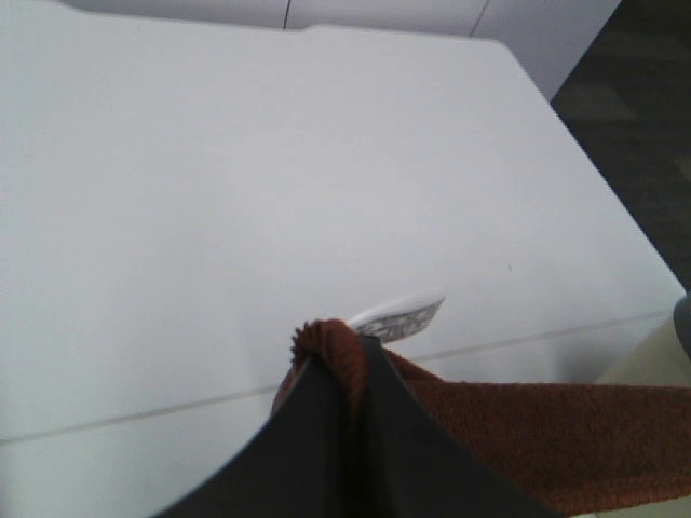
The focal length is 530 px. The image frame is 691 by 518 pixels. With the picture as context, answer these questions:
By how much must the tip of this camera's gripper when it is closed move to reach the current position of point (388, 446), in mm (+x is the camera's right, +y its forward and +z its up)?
(6, -46, 2)

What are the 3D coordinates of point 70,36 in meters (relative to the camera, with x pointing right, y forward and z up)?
(-0.374, 0.737, 0.273)

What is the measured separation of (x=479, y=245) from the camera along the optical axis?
70.8 centimetres

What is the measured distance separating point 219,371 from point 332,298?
147 mm

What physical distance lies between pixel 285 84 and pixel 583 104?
85.03 inches

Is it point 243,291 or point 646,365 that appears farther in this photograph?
point 243,291

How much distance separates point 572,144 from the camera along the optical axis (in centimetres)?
92.4

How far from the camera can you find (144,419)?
18.16 inches

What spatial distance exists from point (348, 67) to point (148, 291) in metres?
0.522

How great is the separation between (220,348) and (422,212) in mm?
331

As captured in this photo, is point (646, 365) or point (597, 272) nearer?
point (646, 365)

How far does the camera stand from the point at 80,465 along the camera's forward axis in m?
0.426

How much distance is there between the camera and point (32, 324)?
48.4 centimetres

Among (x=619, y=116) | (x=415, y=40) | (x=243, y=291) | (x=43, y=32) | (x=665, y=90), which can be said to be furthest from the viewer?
(x=665, y=90)

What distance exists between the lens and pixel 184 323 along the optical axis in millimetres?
525

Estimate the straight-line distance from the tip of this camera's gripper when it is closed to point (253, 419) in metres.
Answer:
0.398

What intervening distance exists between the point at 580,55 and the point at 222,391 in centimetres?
122.0

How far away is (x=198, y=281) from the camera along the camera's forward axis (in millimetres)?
558

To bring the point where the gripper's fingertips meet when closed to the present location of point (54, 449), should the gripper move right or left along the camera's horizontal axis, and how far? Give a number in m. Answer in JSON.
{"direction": "left", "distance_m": 0.230}

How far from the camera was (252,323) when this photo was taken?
1.789 feet

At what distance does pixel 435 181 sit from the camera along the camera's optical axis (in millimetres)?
763

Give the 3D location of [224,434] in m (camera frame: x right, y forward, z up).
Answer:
(-0.105, 0.471, -0.175)

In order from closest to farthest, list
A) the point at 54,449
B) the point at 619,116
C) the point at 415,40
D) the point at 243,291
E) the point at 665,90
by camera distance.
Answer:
the point at 54,449 → the point at 243,291 → the point at 415,40 → the point at 619,116 → the point at 665,90

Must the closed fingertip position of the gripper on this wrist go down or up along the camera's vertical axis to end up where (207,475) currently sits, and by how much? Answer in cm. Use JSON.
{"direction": "down", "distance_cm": 16.9}

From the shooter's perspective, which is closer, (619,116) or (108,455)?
(108,455)

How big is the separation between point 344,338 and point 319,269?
19.70 inches

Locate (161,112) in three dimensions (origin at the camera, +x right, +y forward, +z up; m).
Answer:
(-0.237, 0.696, 0.159)
